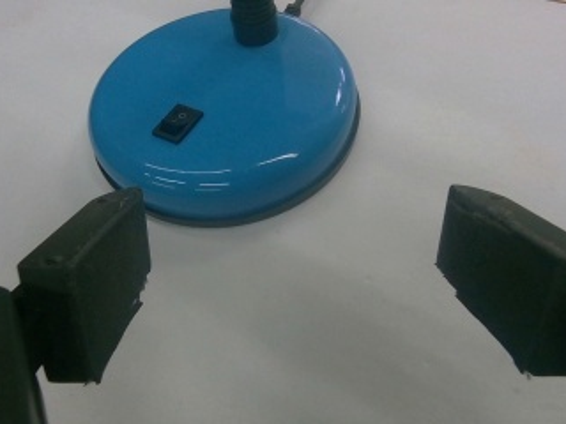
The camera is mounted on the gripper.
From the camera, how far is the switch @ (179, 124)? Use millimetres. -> 173 mm
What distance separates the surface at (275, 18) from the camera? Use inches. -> 7.9 in
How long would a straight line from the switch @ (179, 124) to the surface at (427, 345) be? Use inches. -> 5.4 in
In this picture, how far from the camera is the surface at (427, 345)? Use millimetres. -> 146 mm
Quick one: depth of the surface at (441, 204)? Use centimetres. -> 17.8 cm
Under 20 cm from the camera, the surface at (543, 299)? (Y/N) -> Y
